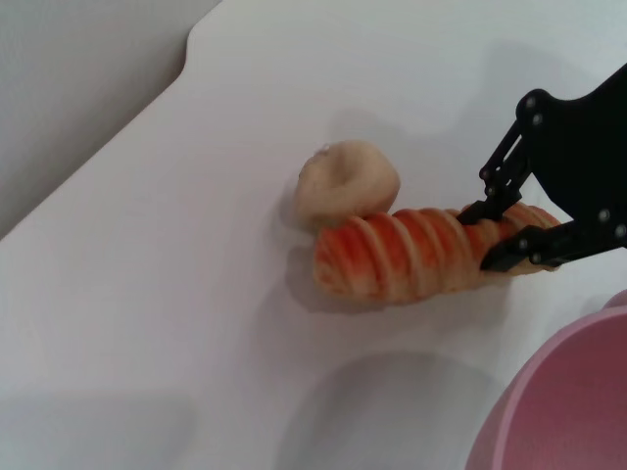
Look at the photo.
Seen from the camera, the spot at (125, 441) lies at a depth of 29 centimeters.
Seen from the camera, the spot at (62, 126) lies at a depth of 38 centimeters.
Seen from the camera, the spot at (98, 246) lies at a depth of 34 centimeters.
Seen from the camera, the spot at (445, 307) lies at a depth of 34 centimeters.
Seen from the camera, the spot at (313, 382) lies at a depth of 31 centimeters.
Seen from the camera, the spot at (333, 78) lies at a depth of 44 centimeters.
